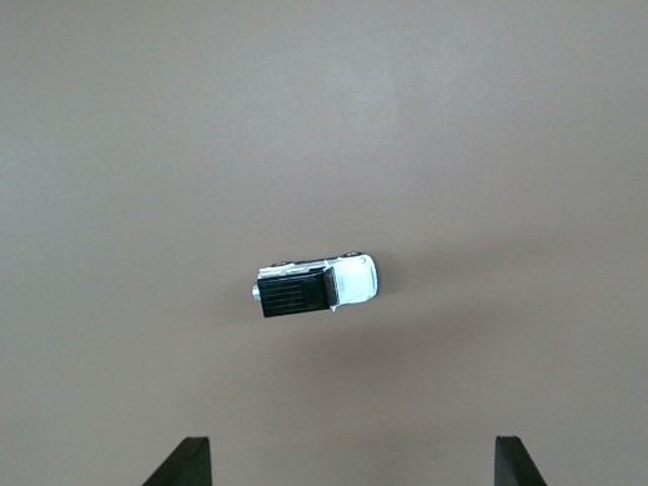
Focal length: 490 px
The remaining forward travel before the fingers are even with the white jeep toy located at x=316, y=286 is 0.339 metres.
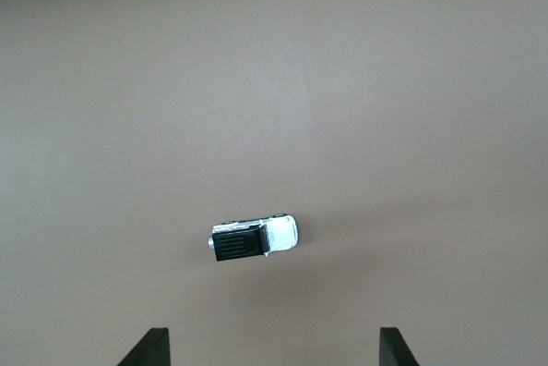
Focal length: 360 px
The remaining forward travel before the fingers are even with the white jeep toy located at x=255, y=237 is 0.354 metres.
